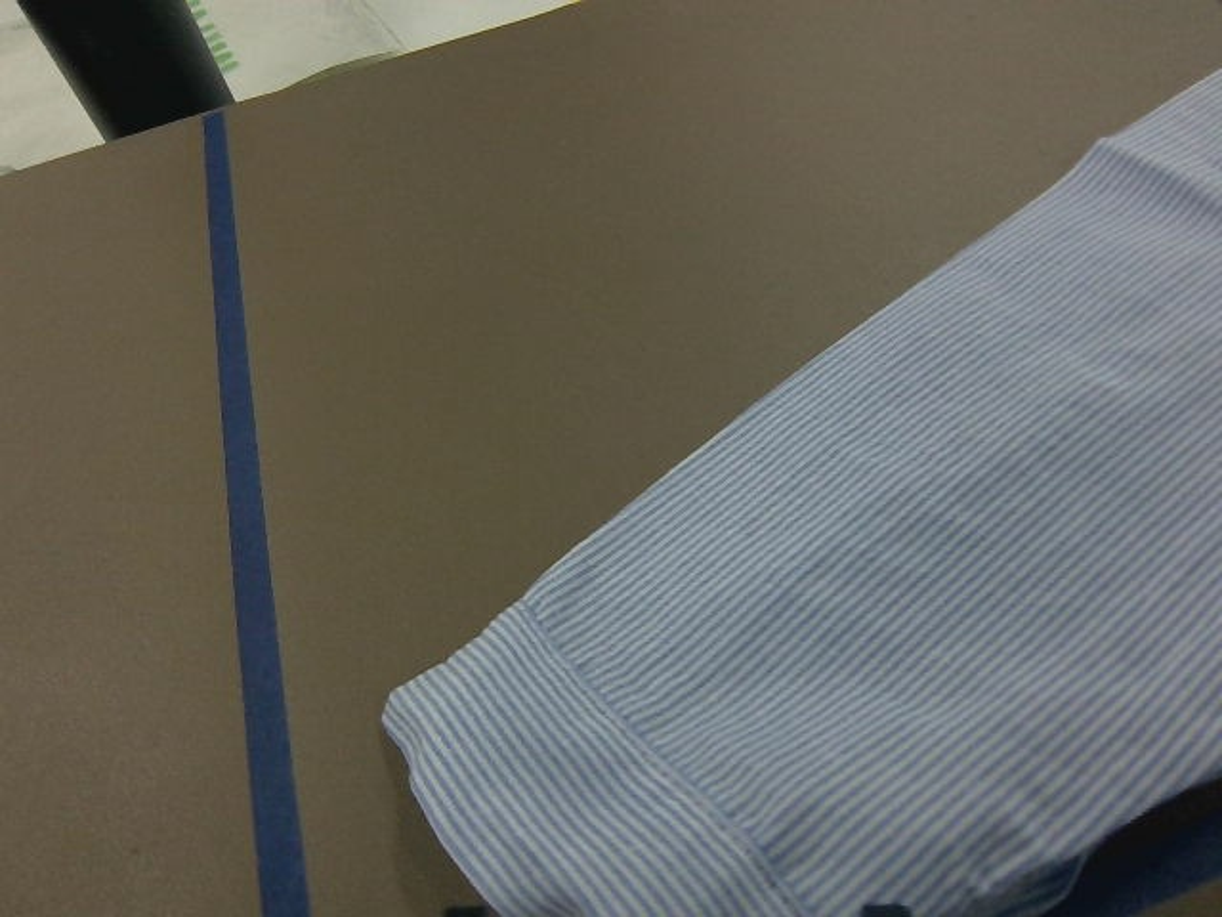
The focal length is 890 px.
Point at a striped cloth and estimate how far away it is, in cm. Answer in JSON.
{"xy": [888, 654], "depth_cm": 19.8}
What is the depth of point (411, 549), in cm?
23.7
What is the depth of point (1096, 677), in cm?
18.8
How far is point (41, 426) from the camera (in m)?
0.287
